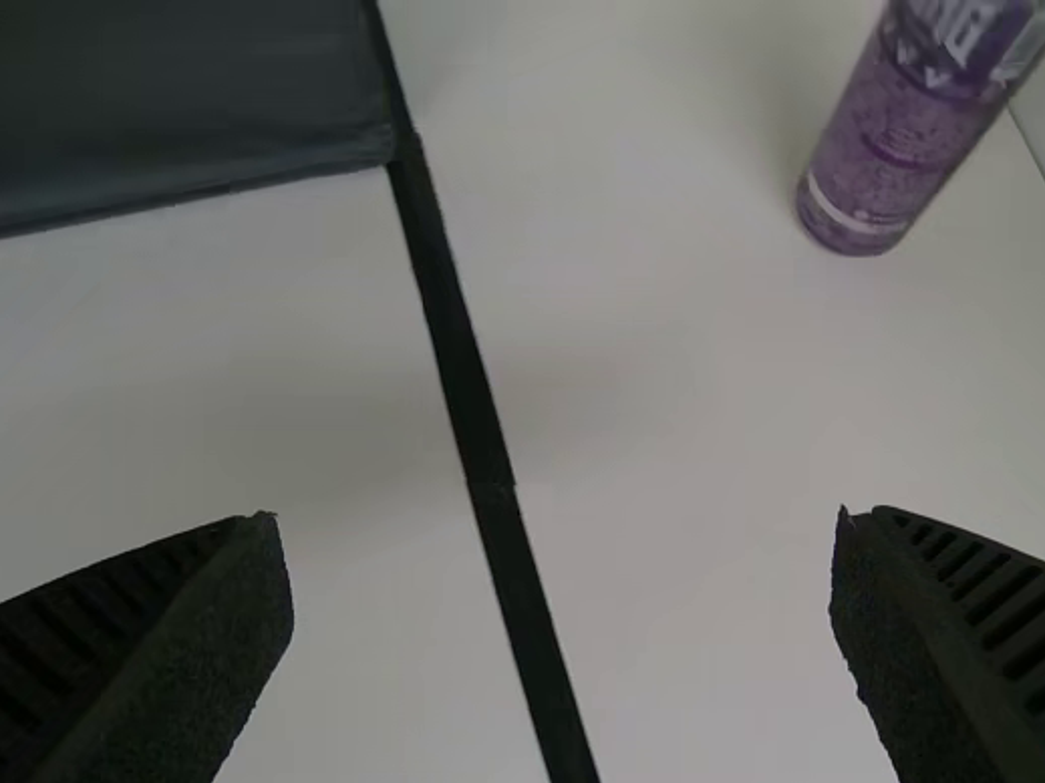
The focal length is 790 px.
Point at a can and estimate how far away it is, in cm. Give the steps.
Location: (909, 143)
Opposite edges: (861, 53), (978, 142)
Span in the image = √((978 - 861)² + (142 - 53)²) = 147 px
True span ≈ 5.8 cm
Depth = focal length × true span / span in the image = 790 × 5.8 / 147 = 31.2 cm
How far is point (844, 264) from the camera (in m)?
0.37
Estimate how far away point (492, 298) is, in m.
0.35
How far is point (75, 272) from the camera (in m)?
0.33
